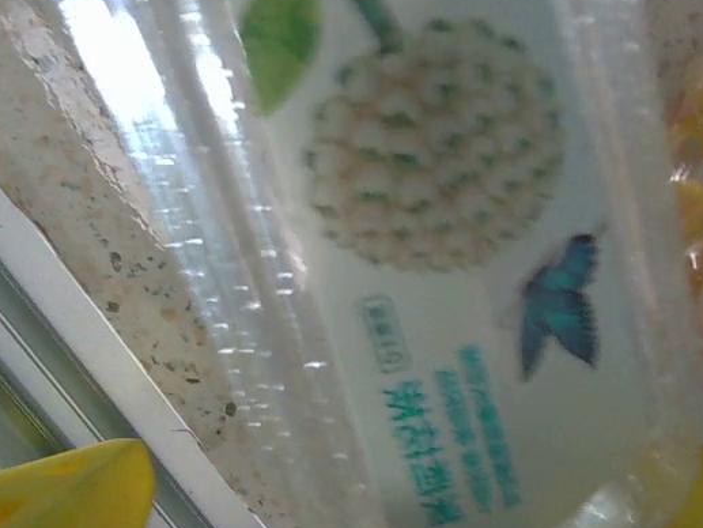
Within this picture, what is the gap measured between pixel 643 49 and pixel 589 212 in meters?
0.07

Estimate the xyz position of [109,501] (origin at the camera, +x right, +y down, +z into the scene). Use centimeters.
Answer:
(-3.6, 3.6, 8.2)

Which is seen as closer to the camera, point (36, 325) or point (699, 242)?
point (699, 242)

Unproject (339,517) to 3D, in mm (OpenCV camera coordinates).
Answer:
(-1, 30, 62)

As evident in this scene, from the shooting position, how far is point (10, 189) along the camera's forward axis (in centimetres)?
10.6

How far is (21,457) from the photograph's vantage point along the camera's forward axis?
0.395 feet

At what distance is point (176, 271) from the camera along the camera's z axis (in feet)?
0.35

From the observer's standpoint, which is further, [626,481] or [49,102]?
[49,102]

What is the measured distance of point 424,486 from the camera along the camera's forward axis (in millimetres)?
56

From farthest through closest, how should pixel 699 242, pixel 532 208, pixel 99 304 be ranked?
pixel 99 304 > pixel 699 242 > pixel 532 208

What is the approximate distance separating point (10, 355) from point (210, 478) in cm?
4.9

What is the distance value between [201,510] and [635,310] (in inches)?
4.32

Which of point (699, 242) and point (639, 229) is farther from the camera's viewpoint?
point (699, 242)

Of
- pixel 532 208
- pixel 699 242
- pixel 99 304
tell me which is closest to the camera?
pixel 532 208

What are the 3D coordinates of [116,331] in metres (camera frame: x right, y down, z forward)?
(-0.048, 0.014, 0.112)

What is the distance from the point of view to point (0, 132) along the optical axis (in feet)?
0.34

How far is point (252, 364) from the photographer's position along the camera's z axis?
2.29 inches

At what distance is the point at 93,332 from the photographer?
0.11 m

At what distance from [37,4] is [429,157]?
0.09m

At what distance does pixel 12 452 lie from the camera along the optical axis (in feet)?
0.39

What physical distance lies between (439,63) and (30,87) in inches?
3.49

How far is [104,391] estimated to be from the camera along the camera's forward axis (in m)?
0.12

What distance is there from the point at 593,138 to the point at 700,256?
0.05m
